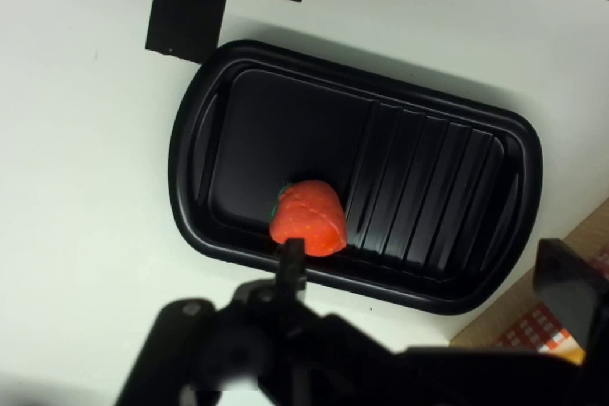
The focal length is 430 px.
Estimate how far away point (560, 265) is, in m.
0.14
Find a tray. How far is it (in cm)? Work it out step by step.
Location: (288, 121)
Edge pixels: (172, 132), (531, 231)
Apparent size = sqrt((531 - 172)^2 + (231 - 132)^2) = 372 px
True size ≈ 26.2 cm
Depth = focal length * true size / apparent size = 430 * 26.2 / 372 = 30.3 cm
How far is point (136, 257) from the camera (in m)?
0.34
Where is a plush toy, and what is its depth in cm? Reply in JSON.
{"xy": [311, 216], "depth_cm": 27.9}
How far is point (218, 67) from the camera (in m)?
0.28
